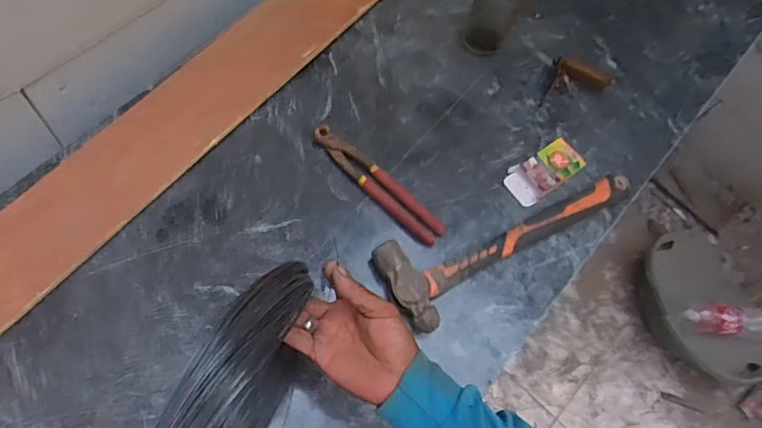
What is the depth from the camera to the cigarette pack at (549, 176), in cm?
76.1
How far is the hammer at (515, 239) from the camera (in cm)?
71.2
